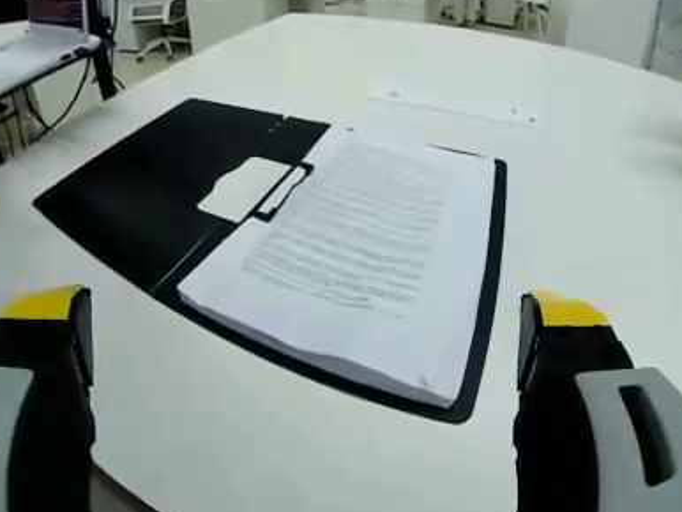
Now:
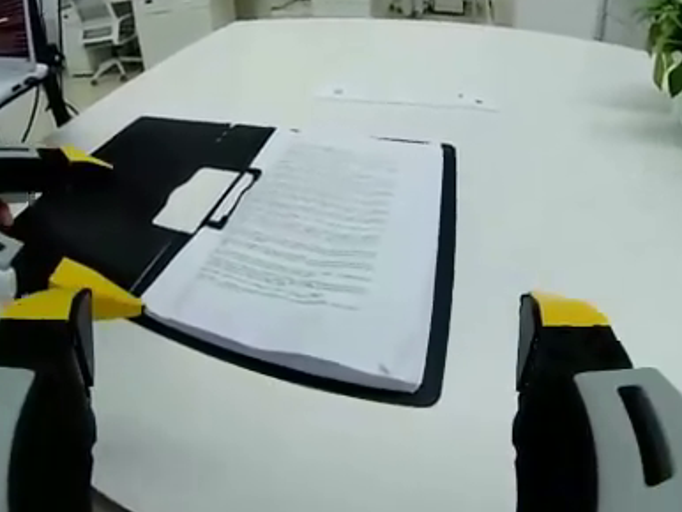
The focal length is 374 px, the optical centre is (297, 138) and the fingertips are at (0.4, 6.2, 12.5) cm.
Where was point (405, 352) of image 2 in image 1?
[445, 366]
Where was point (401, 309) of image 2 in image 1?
[445, 322]
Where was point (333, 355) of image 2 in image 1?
[374, 362]
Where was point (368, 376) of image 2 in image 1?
[406, 388]
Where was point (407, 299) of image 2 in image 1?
[451, 312]
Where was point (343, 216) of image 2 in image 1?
[393, 221]
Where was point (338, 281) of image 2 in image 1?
[385, 287]
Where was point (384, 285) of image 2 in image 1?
[430, 295]
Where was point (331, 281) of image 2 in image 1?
[378, 286]
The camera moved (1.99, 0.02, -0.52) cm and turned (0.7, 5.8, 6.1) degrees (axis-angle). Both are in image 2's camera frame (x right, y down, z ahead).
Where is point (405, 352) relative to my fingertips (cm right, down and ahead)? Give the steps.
Match in image 1: (445, 366)
Lens distortion: too large to triangulate
Estimated depth ≈ 20.6 cm
Right of the camera ≈ 7.0 cm
Down from the camera ≈ 13.8 cm
Offset = (right, down, depth) − fingertips = (7.0, 13.8, 20.6) − (0.4, 6.2, 12.5) = (6.6, 7.6, 8.1) cm
Between the fingers? no
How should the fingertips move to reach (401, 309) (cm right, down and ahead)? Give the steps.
Match in image 1: (445, 322)
Lens distortion: too large to triangulate
Estimated depth ≈ 23.7 cm
Right of the camera ≈ 7.4 cm
Down from the camera ≈ 12.1 cm
Offset = (right, down, depth) − fingertips = (7.4, 12.1, 23.7) − (0.4, 6.2, 12.5) = (7.0, 5.9, 11.2) cm
Between the fingers? no
